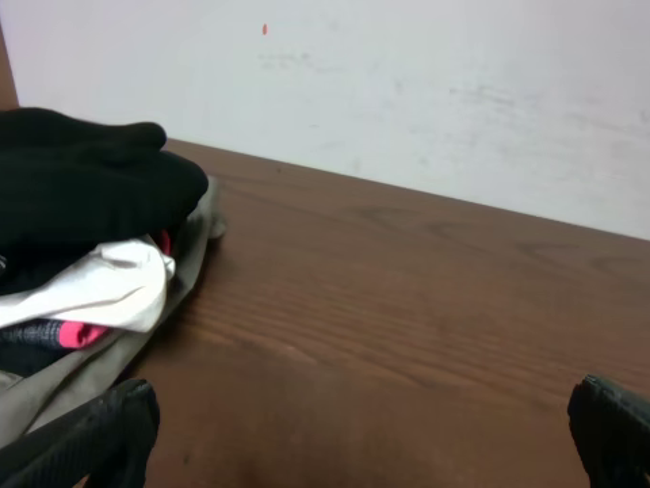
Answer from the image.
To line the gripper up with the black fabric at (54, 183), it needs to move 15.7 centimeters left.
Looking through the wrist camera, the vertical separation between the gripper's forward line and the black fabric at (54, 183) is 0.3 centimeters up.
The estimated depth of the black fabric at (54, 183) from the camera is 21.9 centimeters.
